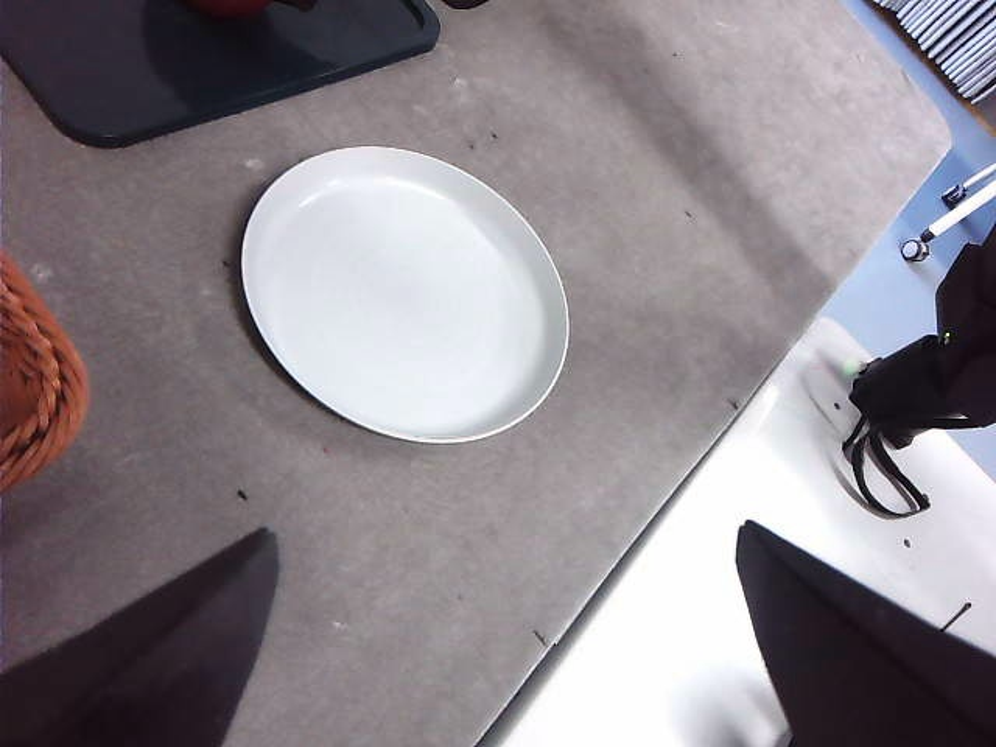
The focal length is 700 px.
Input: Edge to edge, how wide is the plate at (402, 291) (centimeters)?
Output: 18.8
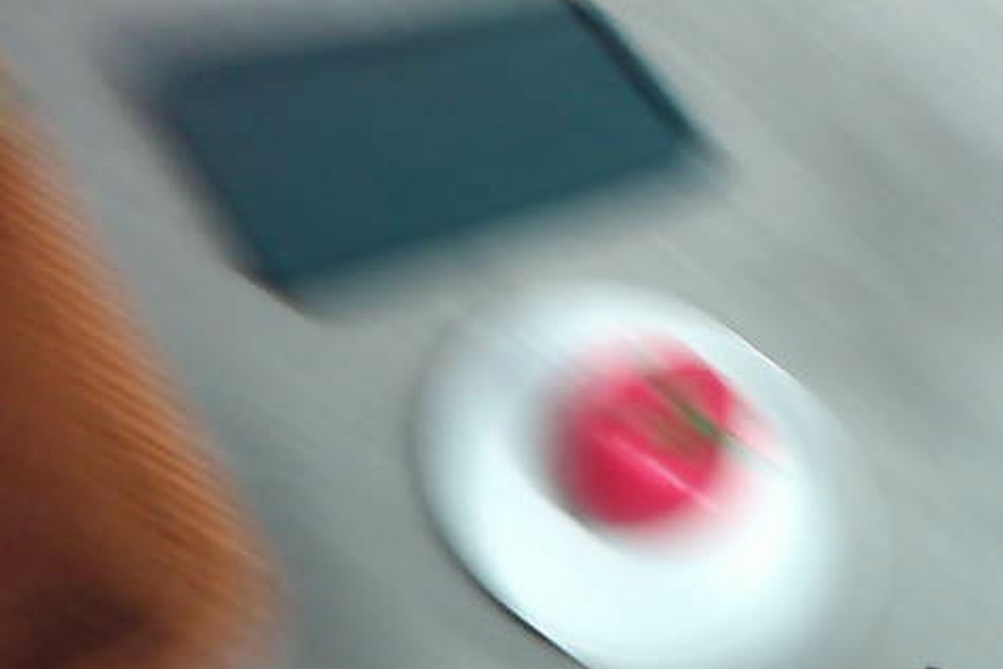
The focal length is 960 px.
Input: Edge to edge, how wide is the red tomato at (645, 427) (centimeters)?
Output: 7.4
